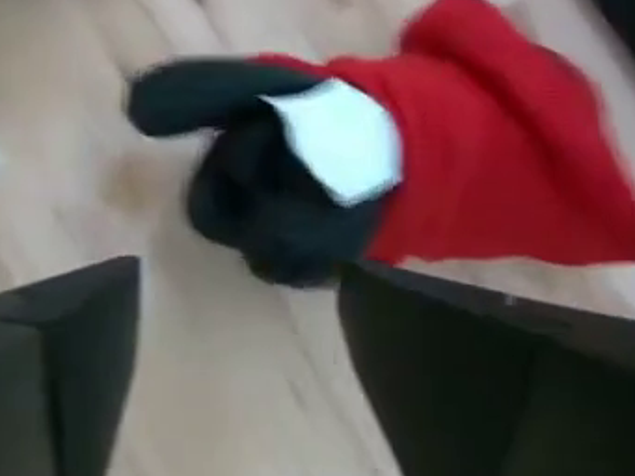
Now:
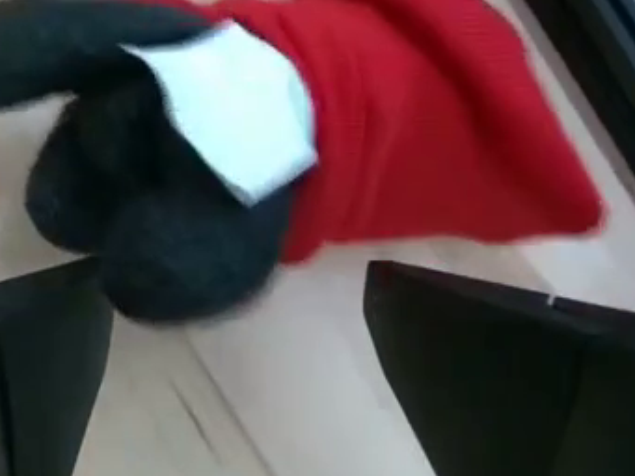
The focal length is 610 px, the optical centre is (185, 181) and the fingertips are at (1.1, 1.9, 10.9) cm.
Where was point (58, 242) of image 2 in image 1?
[204, 232]
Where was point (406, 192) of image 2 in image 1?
[482, 215]
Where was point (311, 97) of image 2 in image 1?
[399, 134]
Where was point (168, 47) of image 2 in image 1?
[291, 96]
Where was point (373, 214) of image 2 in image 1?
[452, 230]
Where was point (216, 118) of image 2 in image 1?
[324, 146]
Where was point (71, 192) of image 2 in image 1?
[214, 196]
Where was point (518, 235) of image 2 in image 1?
[590, 261]
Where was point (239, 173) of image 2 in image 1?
[337, 184]
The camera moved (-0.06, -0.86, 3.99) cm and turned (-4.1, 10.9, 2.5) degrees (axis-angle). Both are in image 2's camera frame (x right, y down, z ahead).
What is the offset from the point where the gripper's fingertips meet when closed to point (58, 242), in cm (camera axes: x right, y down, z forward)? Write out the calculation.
Same point in image 1: (204, 232)
Lens distortion: small
Corrected for the turn = (204, 232) rotated by (4.1, -10.9, -2.5) degrees = (89, 190)
Shift in y = 190 - 242 = -52 px
Pixels from centre = 190 - 181 = 9 px
Depth = (focal length * move down - pixels from centre * move ahead) / shift = (610 * (-0.86) - 9 * 3.99) / (-52) = (-524.6 - 35.91) / (-52) = -560.51 / (-52) = 10.8 cm
Right of the camera = (x - centre x) * depth / focal length = (58 - 185) * 10.8 / 610 = -2.2 cm
Down from the camera = (y - centre y) * depth / focal length = (242 - 181) * 10.8 / 610 = 1.1 cm
Offset = (right, down, depth) - fingertips = (-2.2, 1.1, 10.8) - (1.1, 1.9, 10.9) = (-3.3, -0.8, -0.1) cm
If I closed now, would that point be between the fingertips? maybe
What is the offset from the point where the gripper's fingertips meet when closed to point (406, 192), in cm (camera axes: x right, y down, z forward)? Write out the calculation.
Same point in image 1: (482, 215)
Lens distortion: small
Corrected for the turn = (482, 215) rotated by (4.1, -10.9, -2.5) degrees = (349, 161)
Shift in x = 349 - 406 = -57 px
Pixels from centre = 349 - 185 = 164 px
Depth = (focal length * move right - pixels from centre * move ahead) / shift = (610 * (-0.06) - 164 * 3.99) / (-57) = (-36.6 - 654.36) / (-57) = -690.96 / (-57) = 12.1 cm
Right of the camera = (x - centre x) * depth / focal length = (406 - 185) * 12.1 / 610 = 4.4 cm
Down from the camera = (y - centre y) * depth / focal length = (192 - 181) * 12.1 / 610 = 0.2 cm
Offset = (right, down, depth) - fingertips = (4.4, 0.2, 12.1) - (1.1, 1.9, 10.9) = (3.3, -1.7, 1.2) cm
If I closed now, would that point be between the fingertips? no
